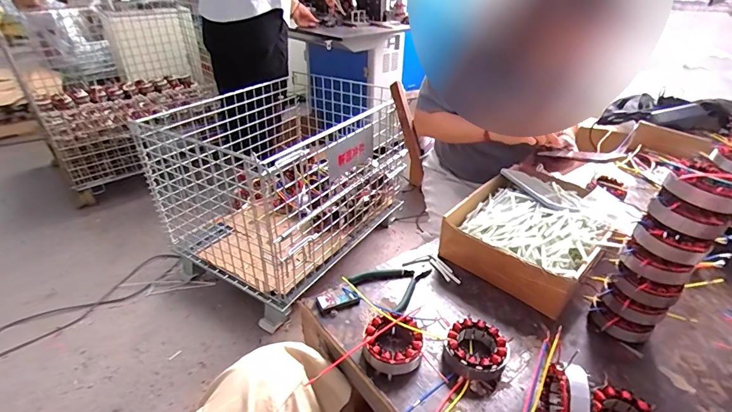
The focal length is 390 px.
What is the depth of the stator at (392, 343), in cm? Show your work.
Opposite edges: (363, 332), (421, 360)
Physical span ≈ 9.4 cm
Apparent span = √((421 - 363)² + (360 - 332)²) = 64 px
Depth = focal length × physical span / apparent span = 390 × 9.4 / 64 = 57.3 cm
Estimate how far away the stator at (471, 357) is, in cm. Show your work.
Opposite edges: (446, 338), (504, 369)
Physical span ≈ 9.6 cm
Apparent span = √((504 - 446)² + (369 - 338)²) = 66 px
Depth = focal length × physical span / apparent span = 390 × 9.6 / 66 = 56.7 cm
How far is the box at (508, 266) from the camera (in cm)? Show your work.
Opposite edges: (454, 207), (575, 294)
Physical span ≈ 28.8 cm
Apparent span = √((575 - 454)² + (294 - 207)²) = 149 px
Depth = focal length × physical span / apparent span = 390 × 28.8 / 149 = 75.4 cm
